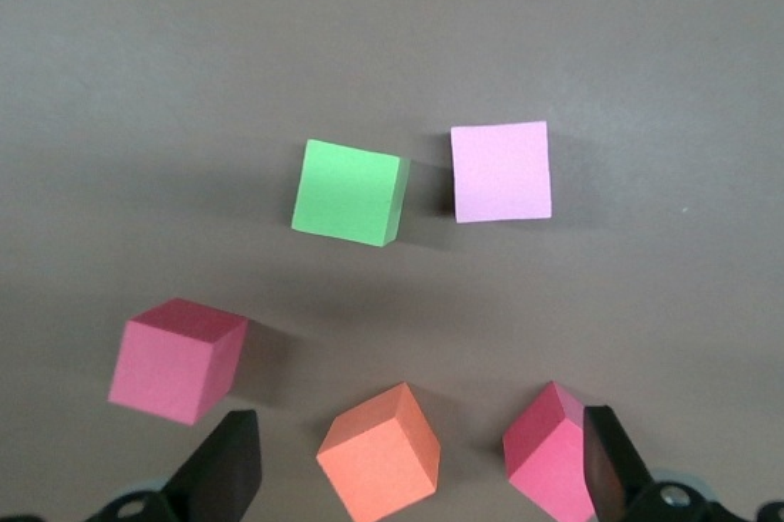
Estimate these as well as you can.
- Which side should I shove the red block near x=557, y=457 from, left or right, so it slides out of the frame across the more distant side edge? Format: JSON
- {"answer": "right"}
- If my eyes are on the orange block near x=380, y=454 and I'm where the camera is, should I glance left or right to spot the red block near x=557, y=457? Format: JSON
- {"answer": "right"}
